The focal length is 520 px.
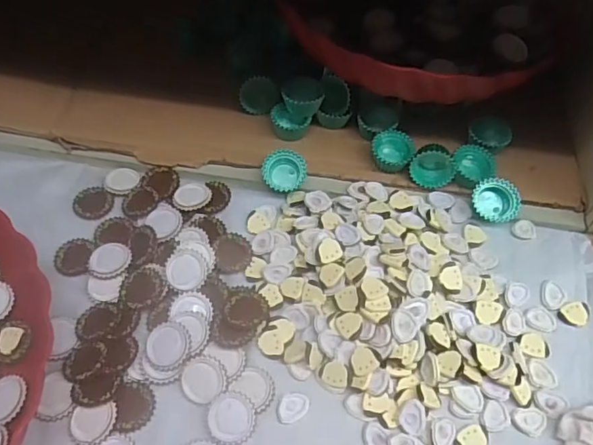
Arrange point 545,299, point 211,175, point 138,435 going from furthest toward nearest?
point 211,175
point 545,299
point 138,435

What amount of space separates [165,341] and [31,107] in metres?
0.24

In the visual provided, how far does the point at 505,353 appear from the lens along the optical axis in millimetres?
318

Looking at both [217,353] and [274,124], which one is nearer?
[217,353]

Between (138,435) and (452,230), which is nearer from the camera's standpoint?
(138,435)

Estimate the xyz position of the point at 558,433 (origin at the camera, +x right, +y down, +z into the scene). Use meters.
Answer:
(0.149, 0.120, 0.299)

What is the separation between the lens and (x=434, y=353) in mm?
314

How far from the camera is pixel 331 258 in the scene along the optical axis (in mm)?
341

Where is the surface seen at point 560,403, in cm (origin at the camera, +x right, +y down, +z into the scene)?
(15.6, 10.7, 31.1)

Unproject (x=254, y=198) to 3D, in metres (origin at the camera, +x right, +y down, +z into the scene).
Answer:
(-0.031, -0.018, 0.387)

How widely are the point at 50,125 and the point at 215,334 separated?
0.737 feet

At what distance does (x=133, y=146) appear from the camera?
0.40 m

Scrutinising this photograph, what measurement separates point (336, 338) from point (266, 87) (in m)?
0.21

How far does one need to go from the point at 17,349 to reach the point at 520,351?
1.012ft

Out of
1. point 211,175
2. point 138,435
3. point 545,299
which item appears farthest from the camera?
point 211,175

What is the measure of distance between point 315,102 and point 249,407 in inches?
9.03

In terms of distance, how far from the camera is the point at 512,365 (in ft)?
1.03

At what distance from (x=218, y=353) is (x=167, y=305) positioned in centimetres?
4.9

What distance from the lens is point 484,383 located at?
1.025 feet

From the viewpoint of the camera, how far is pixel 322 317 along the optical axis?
32.8cm

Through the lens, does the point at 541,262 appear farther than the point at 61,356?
Yes

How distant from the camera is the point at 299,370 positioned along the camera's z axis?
12.53 inches

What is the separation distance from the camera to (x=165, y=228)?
356mm
